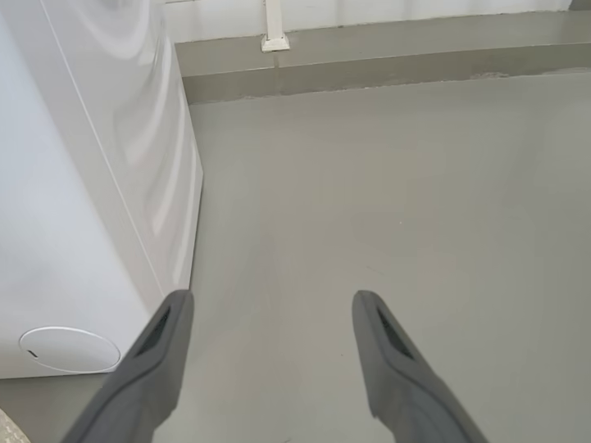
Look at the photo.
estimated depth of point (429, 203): 65.2 cm
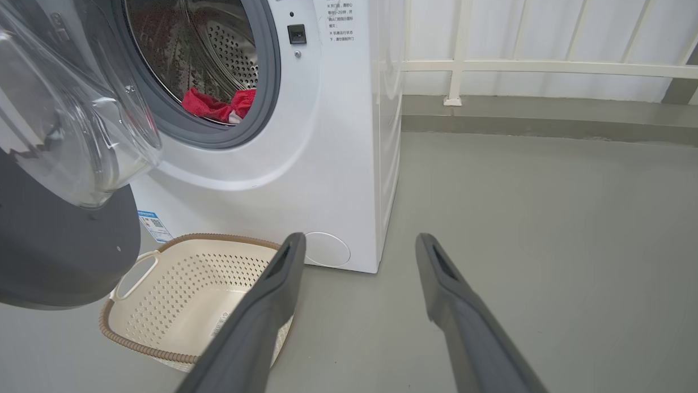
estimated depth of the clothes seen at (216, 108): 54.7 cm
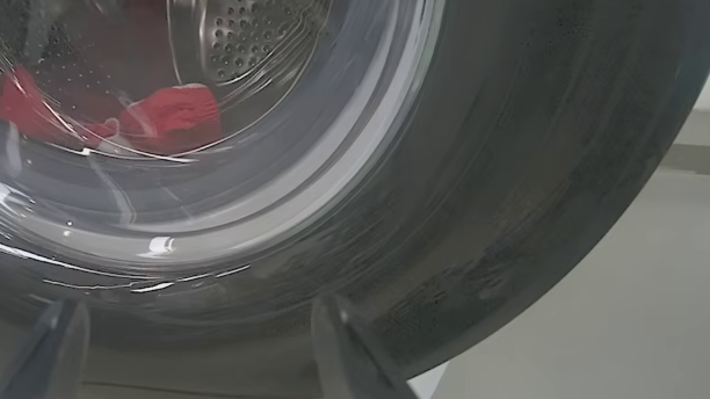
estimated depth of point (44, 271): 30.9 cm
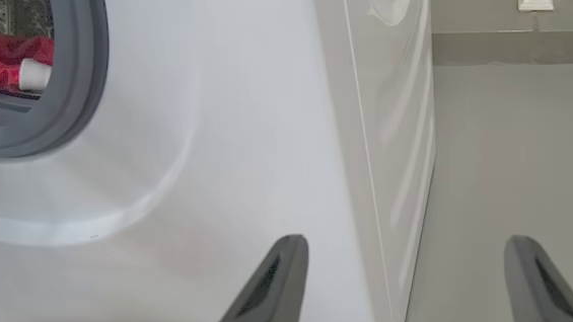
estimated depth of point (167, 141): 33.7 cm
